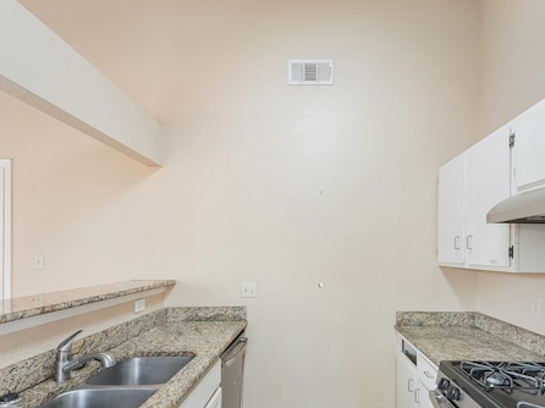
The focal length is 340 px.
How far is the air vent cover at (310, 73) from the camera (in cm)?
271.1
